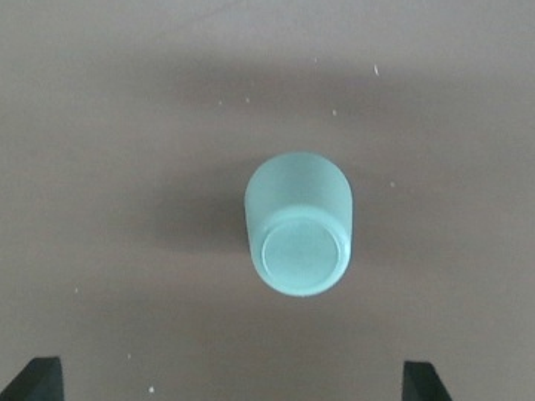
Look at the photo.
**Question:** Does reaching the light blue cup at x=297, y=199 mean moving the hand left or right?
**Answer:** right

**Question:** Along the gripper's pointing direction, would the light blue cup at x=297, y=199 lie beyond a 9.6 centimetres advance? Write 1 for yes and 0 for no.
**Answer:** 1

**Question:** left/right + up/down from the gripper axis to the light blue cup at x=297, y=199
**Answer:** 2.4 centimetres right, then 2.1 centimetres up

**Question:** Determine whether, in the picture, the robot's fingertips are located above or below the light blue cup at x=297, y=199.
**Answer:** below

